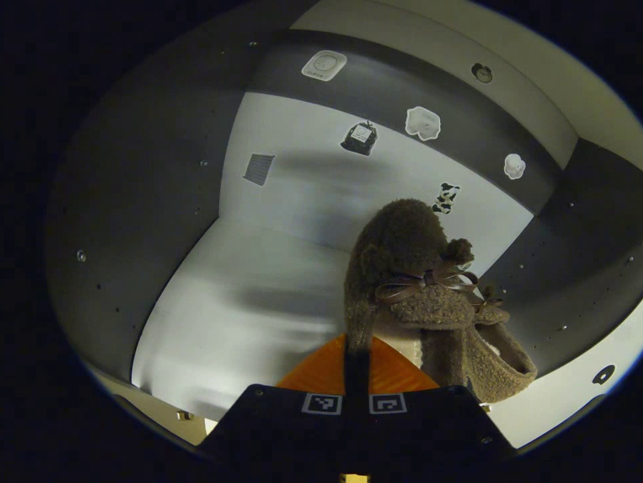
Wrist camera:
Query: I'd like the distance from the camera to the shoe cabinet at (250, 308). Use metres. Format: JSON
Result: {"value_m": 0.185}
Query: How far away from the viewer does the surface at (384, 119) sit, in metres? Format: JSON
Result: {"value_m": 0.187}
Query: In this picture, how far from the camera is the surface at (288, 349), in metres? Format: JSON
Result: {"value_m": 0.164}
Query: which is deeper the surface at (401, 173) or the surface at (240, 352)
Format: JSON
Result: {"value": "surface at (401, 173)"}
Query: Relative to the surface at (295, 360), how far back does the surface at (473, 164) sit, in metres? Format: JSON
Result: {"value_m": 0.047}
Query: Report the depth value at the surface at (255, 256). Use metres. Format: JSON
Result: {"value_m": 0.241}
